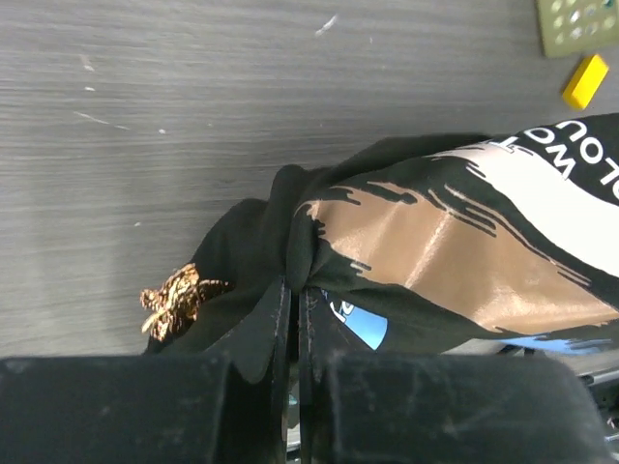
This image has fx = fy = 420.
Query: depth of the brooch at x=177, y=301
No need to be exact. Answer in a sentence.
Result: The brooch at x=177, y=301 sits 6 in from the camera.
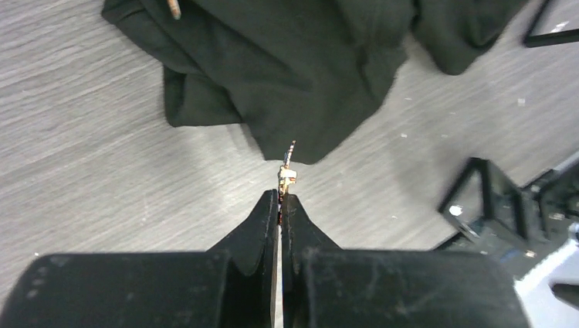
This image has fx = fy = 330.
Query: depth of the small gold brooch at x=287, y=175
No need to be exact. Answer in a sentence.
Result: The small gold brooch at x=287, y=175 sits 6 in from the camera.
